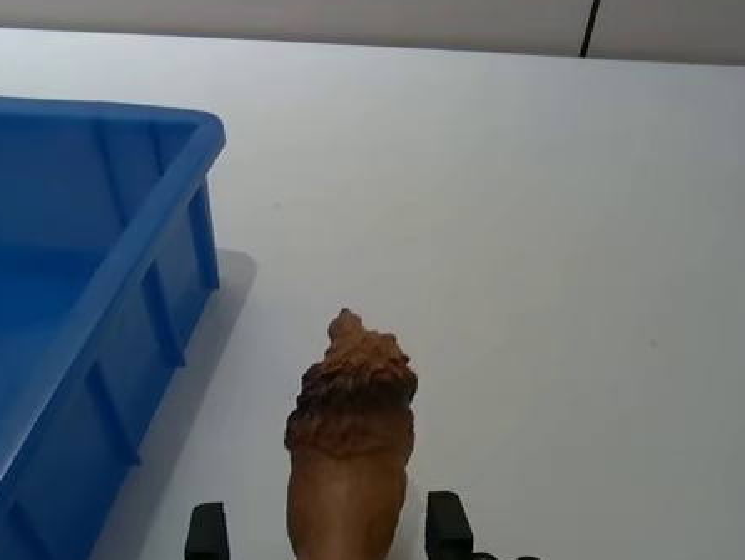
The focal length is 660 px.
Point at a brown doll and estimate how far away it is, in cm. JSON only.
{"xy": [349, 427], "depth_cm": 16.1}
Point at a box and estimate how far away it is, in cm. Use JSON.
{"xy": [137, 338], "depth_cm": 21.4}
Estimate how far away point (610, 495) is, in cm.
21.5
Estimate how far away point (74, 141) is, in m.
0.266
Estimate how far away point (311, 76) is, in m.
0.431
